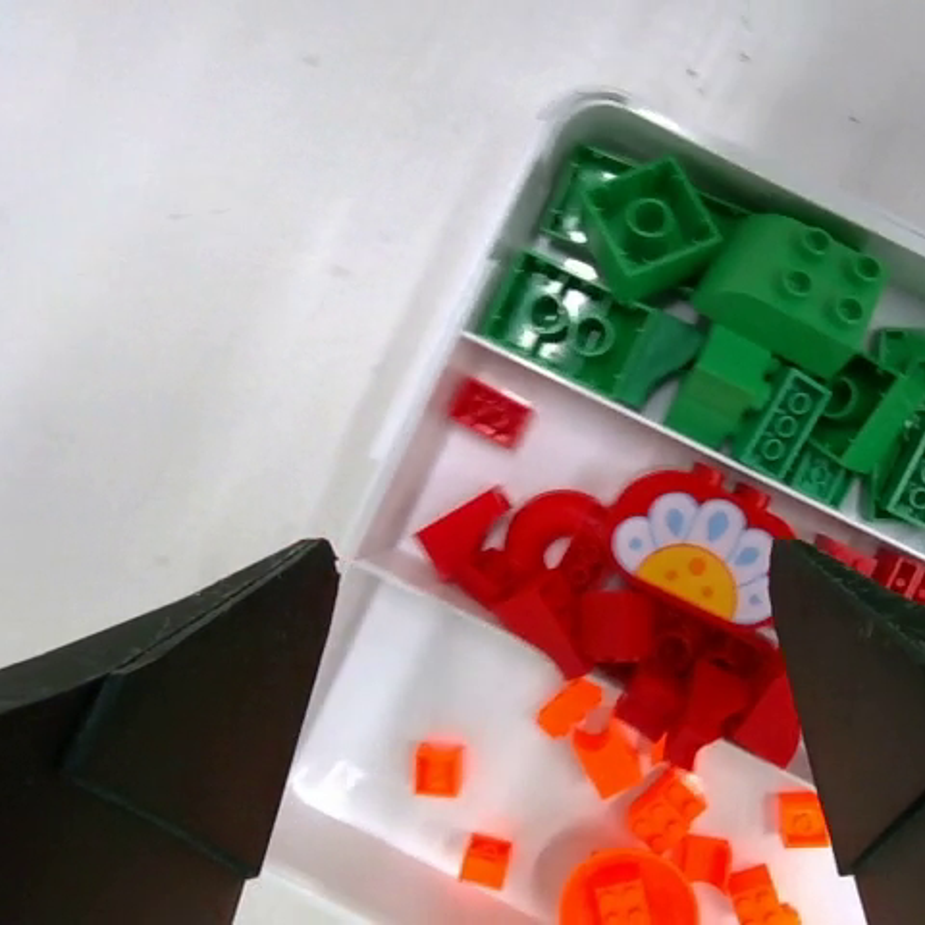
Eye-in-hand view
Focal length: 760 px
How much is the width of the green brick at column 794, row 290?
roughly 46 mm
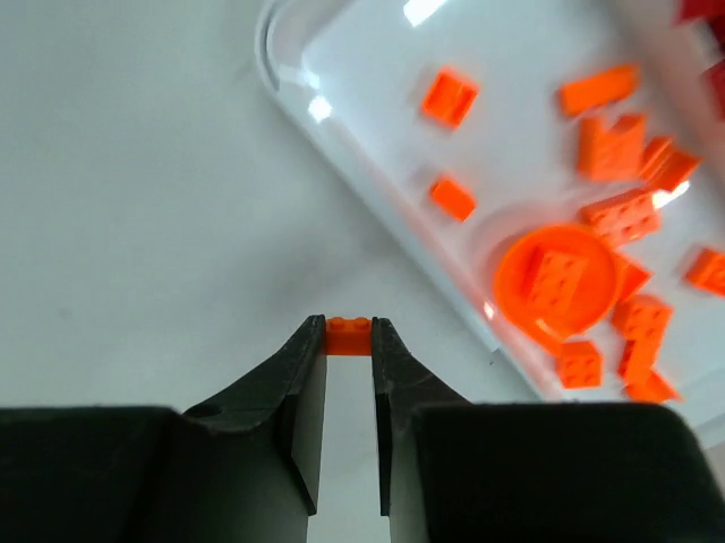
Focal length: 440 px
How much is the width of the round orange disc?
roughly 45 mm
